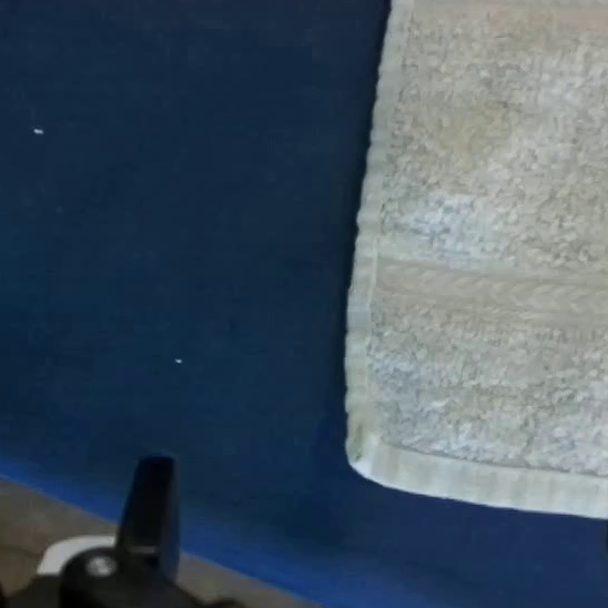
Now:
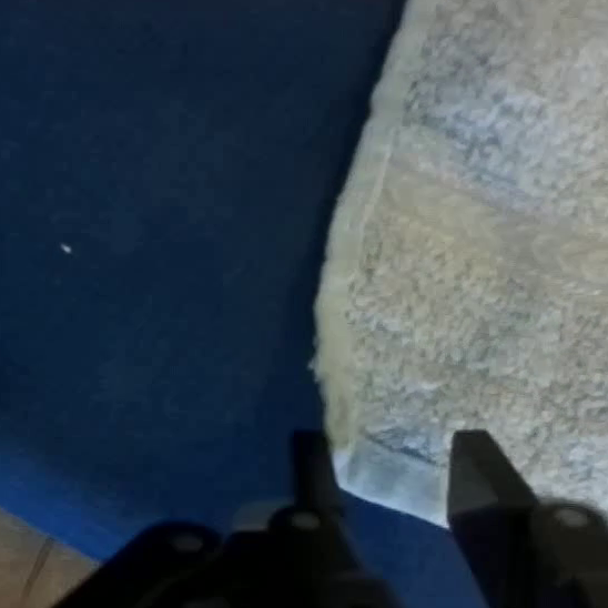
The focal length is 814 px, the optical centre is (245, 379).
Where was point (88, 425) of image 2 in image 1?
[213, 474]
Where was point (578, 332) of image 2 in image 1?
[539, 345]
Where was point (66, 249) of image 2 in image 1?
[178, 361]
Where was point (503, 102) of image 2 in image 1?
[444, 205]
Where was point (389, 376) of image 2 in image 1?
[410, 402]
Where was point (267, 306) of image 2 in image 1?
[316, 372]
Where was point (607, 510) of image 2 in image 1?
[594, 469]
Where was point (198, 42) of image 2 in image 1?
[236, 213]
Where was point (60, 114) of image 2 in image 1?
[158, 277]
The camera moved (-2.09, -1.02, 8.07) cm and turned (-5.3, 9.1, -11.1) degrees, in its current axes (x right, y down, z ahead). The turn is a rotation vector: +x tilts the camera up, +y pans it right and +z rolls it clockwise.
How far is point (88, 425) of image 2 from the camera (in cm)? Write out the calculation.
Match in image 1: (213, 474)
Lens distortion: small
Without the rotation = (213, 474) rotated by (5.3, -9.1, 11.1) degrees = (72, 379)
Disparity in y = 379 - 425 = -46 px
Pixels from centre = 379 - 379 = 0 px
Depth = (focal length * move down - pixels from centre * move ahead) / disparity = (814 * (-1.02) - 0 * 8.07) / (-46) = (-830.28 - 0) / (-46) = -830.28 / (-46) = 18.0 cm
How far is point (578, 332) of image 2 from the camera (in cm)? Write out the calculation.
Match in image 1: (539, 345)
Lens distortion: small
Without the rotation = (539, 345) rotated by (5.3, -9.1, 11.1) degrees = (410, 316)
Disparity in x = 410 - 578 = -168 px
Pixels from centre = 410 - 245 = 165 px
Depth = (focal length * move right - pixels from centre * move ahead) / disparity = (814 * (-2.09) - 165 * 8.07) / (-168) = (-1701.26 - 1331.55) / (-168) = -3032.81 / (-168) = 18.1 cm
